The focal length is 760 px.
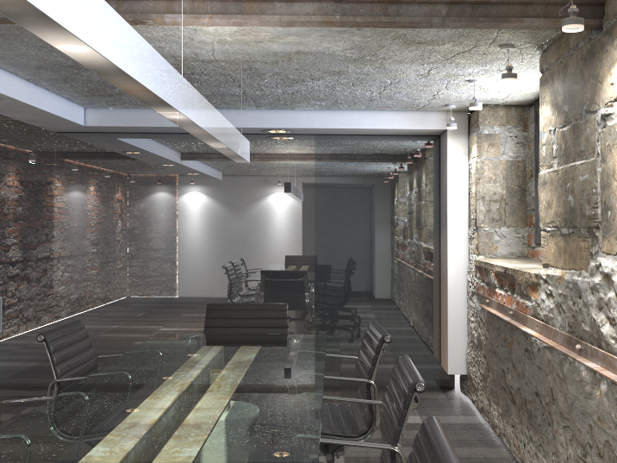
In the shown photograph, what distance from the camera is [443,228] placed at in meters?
5.85

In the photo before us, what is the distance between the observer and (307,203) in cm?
608

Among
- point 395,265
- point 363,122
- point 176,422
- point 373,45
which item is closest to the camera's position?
point 176,422

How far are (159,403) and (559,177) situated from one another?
6.38 feet

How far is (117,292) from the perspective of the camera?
6.14 meters

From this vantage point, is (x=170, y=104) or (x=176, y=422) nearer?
(x=170, y=104)

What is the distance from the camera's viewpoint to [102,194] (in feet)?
20.1

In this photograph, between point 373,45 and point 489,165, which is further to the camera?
point 489,165

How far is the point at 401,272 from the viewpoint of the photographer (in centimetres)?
603

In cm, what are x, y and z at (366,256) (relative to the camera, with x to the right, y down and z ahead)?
(46, 20, 604)

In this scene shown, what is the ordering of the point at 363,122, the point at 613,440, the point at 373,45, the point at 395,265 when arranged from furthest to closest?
the point at 395,265 → the point at 363,122 → the point at 373,45 → the point at 613,440

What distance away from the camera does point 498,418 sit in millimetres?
4579

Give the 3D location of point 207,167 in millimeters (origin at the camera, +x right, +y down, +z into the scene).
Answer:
(-802, -507, 6103)

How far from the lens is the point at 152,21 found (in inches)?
114

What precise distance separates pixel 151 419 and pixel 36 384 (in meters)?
4.23

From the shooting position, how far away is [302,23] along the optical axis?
9.48 feet

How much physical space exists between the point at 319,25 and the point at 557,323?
65.9 inches

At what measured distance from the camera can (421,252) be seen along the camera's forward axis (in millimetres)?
6025

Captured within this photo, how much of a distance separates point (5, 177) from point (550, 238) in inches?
174

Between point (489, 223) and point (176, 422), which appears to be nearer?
point (176, 422)

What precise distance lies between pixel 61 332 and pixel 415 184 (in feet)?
11.0

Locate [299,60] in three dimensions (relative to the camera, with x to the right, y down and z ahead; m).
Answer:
(-0.05, -0.89, 3.96)

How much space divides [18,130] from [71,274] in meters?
1.22
